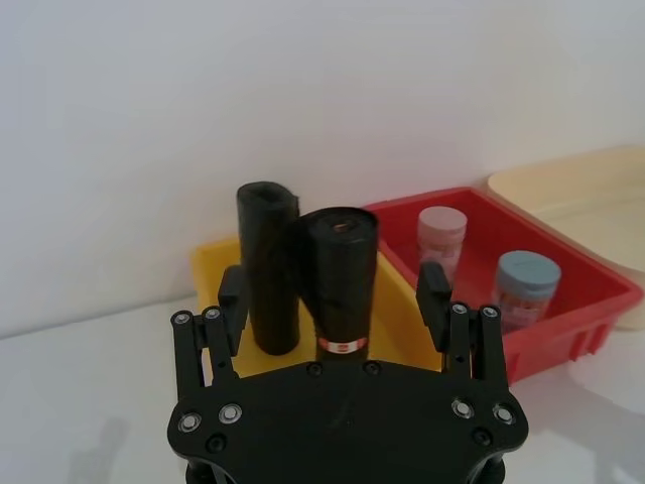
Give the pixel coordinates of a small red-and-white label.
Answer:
(343, 345)

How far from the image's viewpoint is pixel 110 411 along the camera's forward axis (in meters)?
0.32

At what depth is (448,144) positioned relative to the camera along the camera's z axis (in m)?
0.50

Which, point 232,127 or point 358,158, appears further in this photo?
point 358,158

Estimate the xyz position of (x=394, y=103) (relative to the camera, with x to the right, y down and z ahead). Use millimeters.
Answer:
(82, -158, 447)

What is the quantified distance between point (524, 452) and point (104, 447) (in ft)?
1.08

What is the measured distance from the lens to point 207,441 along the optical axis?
0.10m

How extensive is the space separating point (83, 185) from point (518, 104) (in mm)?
517

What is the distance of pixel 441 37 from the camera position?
43.4cm

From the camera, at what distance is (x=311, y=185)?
0.45 m

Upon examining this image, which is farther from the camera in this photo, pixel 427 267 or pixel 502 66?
pixel 502 66

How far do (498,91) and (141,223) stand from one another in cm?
44.7

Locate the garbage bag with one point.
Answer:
(341, 268)

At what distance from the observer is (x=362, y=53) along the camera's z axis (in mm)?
406

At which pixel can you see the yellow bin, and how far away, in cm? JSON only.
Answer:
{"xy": [207, 264], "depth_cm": 41.5}

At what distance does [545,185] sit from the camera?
1.959 ft

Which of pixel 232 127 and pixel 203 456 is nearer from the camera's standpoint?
pixel 203 456

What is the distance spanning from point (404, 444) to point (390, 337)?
0.30 m

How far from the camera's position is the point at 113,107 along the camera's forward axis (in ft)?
1.10

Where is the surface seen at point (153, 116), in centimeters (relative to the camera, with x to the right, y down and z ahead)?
(-14.9, -11.3, 35.1)
